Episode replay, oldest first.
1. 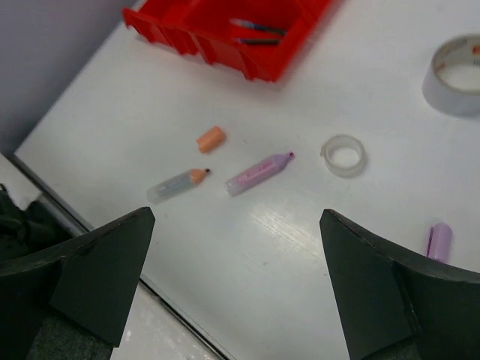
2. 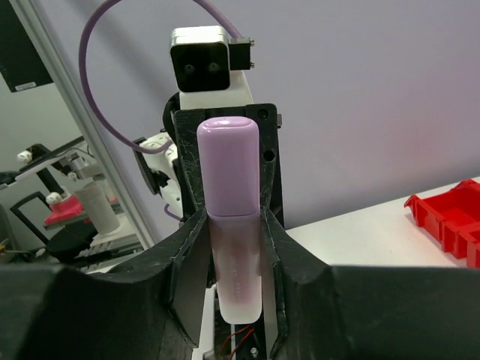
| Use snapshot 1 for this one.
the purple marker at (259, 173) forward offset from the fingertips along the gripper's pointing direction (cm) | 18.1 |
